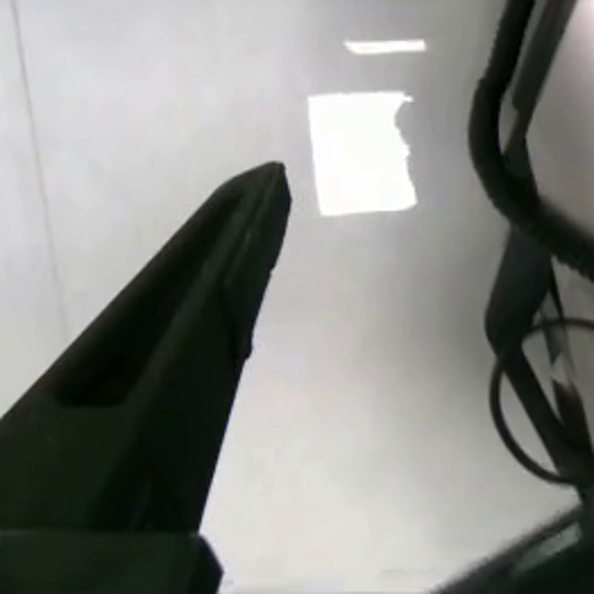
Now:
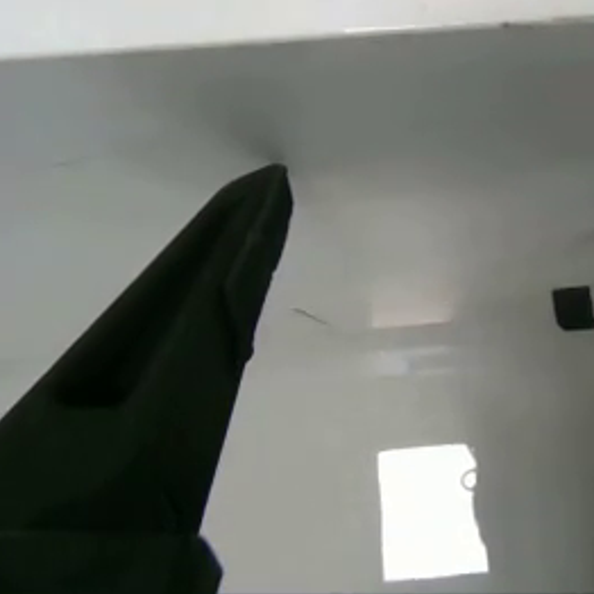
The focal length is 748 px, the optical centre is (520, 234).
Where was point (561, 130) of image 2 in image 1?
out of view
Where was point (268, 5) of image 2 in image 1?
out of view
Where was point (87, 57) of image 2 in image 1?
out of view
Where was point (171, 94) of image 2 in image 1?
out of view
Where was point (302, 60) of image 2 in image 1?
out of view
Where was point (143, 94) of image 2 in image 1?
out of view
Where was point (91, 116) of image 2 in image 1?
out of view
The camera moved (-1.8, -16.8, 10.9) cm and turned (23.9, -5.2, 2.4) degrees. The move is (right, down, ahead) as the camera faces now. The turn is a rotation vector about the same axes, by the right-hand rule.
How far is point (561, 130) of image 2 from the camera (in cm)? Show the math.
Same point in image 1: out of view, so can't triangulate
Depth by eye ~ 13.2 cm
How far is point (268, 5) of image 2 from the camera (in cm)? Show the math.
Same point in image 1: out of view, so can't triangulate
Depth by eye ~ 9.3 cm
